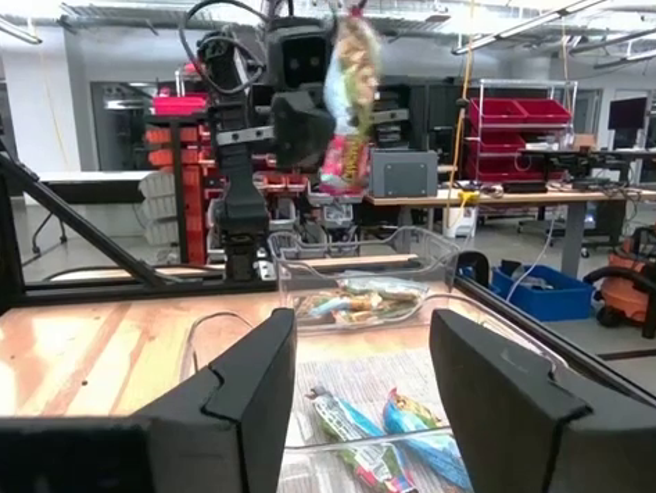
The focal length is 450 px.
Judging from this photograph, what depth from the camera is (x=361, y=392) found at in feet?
1.50

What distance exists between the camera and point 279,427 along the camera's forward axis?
0.274 feet

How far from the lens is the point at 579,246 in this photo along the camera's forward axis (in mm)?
3068

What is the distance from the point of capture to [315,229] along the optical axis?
2.35m

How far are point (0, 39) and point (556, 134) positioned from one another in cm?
526.3

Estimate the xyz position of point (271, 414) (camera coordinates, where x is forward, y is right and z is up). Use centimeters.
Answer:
(7.6, -1.0, -2.9)

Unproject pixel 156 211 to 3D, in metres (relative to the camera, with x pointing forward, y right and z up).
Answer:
(2.608, -1.007, 0.203)

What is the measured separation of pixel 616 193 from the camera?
109.30 inches

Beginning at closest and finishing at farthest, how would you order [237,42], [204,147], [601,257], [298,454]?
1. [298,454]
2. [237,42]
3. [204,147]
4. [601,257]

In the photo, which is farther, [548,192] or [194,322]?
[548,192]

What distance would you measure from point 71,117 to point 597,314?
5038 mm

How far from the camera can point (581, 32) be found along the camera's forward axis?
4869 mm

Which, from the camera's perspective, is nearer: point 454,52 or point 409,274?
point 409,274

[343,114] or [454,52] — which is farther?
[454,52]

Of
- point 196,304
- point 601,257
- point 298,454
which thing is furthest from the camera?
point 601,257

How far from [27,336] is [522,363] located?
0.66 m

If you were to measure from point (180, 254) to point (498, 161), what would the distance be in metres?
2.53

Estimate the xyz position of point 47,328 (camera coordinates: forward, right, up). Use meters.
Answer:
(0.601, -0.382, -0.111)

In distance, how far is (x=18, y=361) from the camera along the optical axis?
511 millimetres

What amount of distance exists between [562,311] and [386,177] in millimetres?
1345

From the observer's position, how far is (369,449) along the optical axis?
1.230ft

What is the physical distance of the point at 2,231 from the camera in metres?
0.64

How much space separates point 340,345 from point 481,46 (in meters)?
5.17
